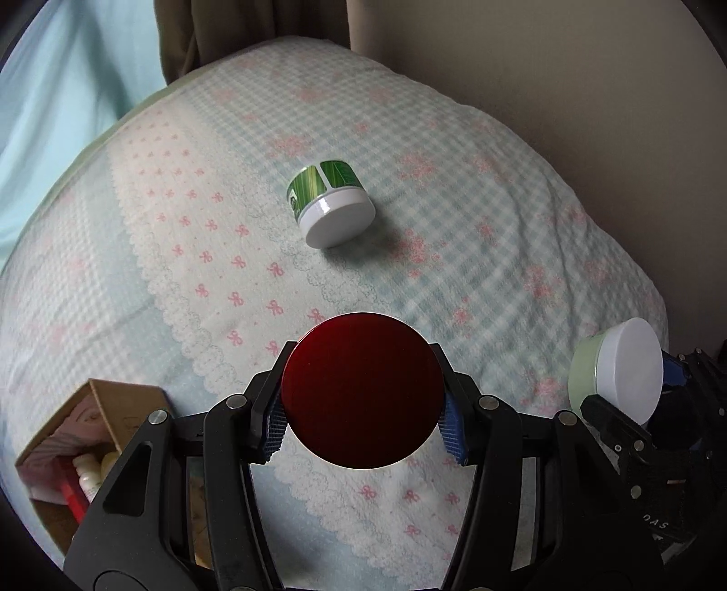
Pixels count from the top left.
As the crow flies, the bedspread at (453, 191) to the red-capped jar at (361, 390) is 10.9in.
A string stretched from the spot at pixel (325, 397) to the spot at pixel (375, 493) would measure 7.4in.
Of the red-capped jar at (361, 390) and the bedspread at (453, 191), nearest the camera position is the red-capped jar.
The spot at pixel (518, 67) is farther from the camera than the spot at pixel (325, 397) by 10.9in.
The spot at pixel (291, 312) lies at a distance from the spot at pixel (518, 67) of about 22.8in.
